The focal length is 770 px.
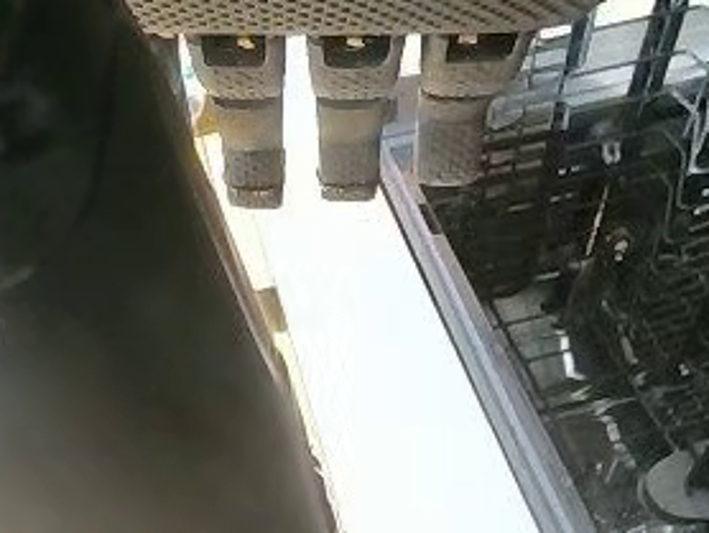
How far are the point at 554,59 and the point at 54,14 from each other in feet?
2.007

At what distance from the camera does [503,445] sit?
393 millimetres

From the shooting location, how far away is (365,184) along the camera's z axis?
0.605ft

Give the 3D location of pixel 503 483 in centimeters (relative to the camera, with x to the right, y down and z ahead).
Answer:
(7.0, 10.5, 37.7)

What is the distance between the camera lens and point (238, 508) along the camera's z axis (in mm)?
76

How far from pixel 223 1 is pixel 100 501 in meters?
0.051

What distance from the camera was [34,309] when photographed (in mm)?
58

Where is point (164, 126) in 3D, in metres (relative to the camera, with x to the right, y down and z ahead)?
(-0.016, -0.011, 0.063)

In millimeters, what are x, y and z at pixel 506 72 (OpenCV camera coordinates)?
(25, -32, 137)

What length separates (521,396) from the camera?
0.433m

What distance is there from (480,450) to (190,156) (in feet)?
1.146

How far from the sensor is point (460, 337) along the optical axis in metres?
0.443

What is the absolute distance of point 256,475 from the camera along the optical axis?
0.076 metres

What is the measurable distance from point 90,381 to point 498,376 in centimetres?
38.3

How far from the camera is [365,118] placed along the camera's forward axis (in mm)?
167

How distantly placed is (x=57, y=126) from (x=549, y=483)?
36.3cm

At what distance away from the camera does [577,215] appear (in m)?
0.674
